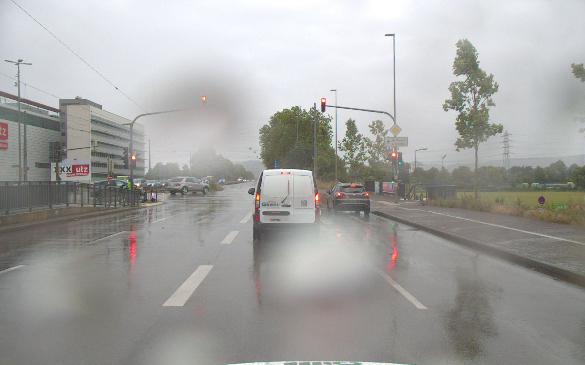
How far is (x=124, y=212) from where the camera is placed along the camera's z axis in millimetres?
23785

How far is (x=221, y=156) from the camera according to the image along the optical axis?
39.7 feet

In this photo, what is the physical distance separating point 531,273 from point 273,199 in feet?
20.1

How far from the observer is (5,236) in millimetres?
13215

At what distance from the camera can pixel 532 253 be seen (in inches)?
386

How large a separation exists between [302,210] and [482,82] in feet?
54.9

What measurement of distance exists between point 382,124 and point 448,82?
18130 millimetres

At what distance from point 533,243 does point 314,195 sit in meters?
5.17

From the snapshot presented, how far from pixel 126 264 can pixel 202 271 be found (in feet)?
5.30

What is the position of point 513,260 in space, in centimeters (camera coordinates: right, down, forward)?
(432, 154, 985)

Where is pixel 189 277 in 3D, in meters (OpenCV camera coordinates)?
(-1.68, 1.47, 7.69)

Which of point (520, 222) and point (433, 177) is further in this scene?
point (433, 177)

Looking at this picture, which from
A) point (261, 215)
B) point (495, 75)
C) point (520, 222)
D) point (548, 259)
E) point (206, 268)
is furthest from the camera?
point (495, 75)

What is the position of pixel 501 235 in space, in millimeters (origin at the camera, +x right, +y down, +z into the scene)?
(5312, 1388, 12794)

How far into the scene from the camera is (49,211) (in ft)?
56.8

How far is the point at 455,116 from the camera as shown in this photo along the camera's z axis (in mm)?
31180

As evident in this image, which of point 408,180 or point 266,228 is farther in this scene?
point 408,180

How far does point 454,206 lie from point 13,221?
63.4ft

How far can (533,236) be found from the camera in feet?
40.4

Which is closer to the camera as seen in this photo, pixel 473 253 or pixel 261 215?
pixel 473 253

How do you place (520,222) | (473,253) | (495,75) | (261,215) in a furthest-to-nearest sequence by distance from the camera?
(495,75) > (520,222) > (261,215) > (473,253)

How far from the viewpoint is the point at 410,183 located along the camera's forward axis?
32.0 metres

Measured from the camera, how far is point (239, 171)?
12.2 meters
